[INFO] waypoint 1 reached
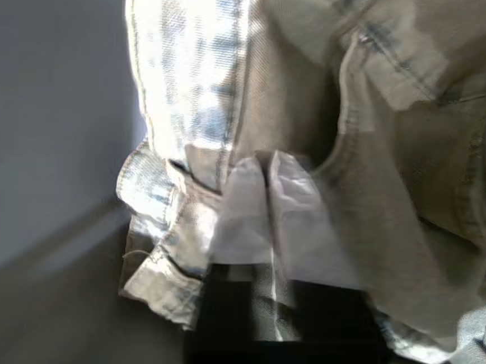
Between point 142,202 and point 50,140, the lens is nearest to point 50,140.
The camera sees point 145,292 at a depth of 10 in.
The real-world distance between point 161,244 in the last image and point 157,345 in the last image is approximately 3 in.
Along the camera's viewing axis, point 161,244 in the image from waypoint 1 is 9 in out.
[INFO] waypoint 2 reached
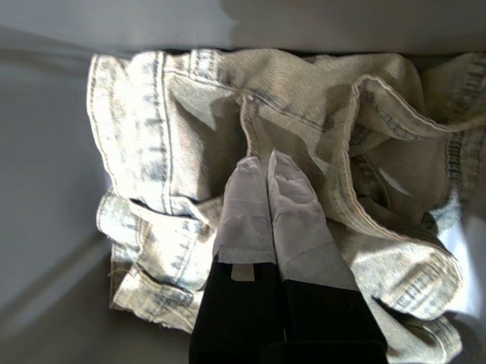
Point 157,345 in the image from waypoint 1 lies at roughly 10 in from the camera.
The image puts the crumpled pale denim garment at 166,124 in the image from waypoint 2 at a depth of 7 in.
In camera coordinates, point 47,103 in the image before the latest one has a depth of 8 in.
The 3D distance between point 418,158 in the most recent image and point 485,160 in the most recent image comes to 2 in.
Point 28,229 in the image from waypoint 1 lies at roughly 8 in from the camera.
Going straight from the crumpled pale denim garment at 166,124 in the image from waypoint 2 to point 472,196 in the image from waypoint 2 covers 9 in.
